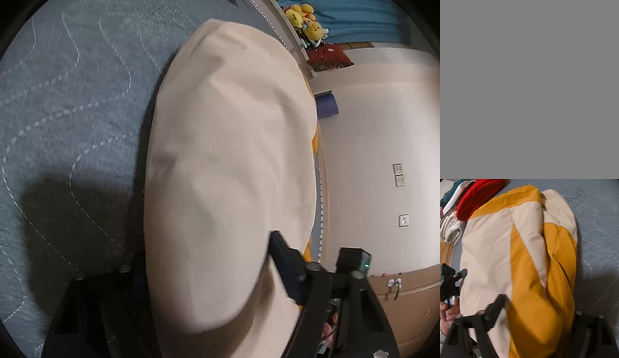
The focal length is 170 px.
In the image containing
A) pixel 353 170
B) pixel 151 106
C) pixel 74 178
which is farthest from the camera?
pixel 353 170

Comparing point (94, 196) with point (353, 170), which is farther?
point (353, 170)

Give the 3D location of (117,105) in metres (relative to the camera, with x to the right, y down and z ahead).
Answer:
(-0.066, -0.052, 0.085)

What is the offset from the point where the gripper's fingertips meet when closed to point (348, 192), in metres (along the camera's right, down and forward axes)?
(0.920, 0.004, 0.825)

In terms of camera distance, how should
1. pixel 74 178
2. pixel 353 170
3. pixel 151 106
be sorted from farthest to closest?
1. pixel 353 170
2. pixel 151 106
3. pixel 74 178

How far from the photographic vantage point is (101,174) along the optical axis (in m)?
0.080

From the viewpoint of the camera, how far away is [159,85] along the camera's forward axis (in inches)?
4.32

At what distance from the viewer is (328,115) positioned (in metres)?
1.044

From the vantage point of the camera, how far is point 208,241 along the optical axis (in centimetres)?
7.4

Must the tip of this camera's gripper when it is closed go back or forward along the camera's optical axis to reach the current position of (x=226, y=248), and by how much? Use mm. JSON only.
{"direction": "back", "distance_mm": 54}

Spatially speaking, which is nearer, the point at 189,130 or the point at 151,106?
the point at 189,130

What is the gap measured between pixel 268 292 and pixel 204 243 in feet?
0.203

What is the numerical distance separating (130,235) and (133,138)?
0.061 meters

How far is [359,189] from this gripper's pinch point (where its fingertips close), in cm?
125.0

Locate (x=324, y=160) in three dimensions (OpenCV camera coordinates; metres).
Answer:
(0.603, -0.150, 0.830)

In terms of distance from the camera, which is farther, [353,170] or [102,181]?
[353,170]

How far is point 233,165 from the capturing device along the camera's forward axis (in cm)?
8.5

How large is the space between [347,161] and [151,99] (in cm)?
131.9

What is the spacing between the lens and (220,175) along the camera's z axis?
81 millimetres

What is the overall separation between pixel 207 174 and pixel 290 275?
70mm

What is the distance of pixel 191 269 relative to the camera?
0.236 ft

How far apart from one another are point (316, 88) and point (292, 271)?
1.521 metres

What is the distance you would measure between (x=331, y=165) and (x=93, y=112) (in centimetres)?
135.3

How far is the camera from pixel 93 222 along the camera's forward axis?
7.4 cm

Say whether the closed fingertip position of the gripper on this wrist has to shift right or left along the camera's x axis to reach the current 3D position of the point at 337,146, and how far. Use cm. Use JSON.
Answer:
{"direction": "right", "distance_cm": 89.0}

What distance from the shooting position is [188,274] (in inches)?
2.81

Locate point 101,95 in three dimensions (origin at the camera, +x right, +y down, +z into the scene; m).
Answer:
(-0.074, -0.058, 0.075)
